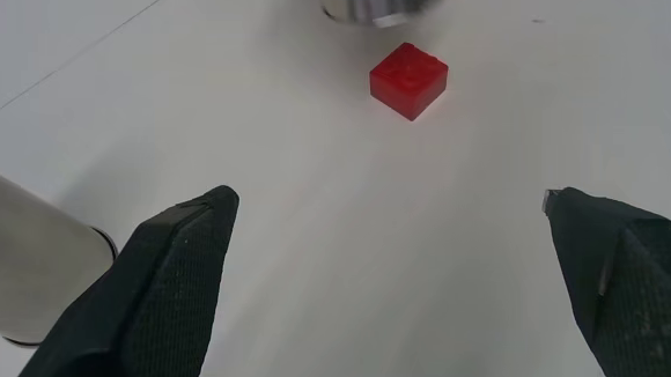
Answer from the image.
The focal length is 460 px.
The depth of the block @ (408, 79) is 25 centimetres.
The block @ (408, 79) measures 4 centimetres across.
